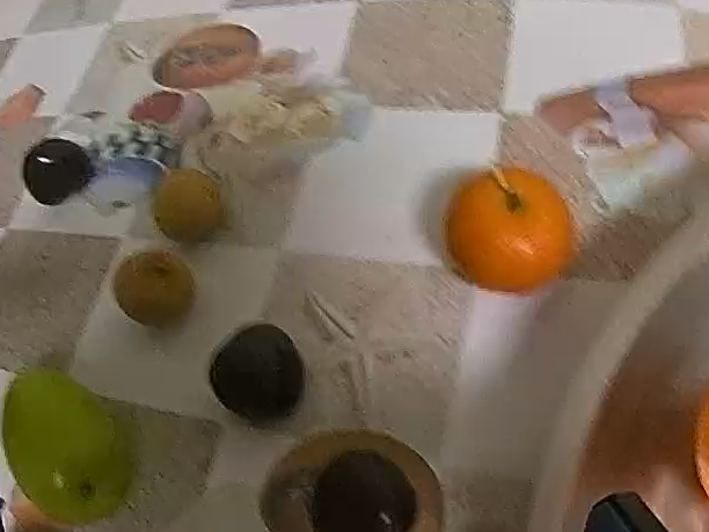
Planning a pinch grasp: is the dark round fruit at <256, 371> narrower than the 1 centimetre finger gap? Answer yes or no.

no

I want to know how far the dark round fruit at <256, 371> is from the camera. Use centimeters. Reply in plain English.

It's 19.7 centimetres away.

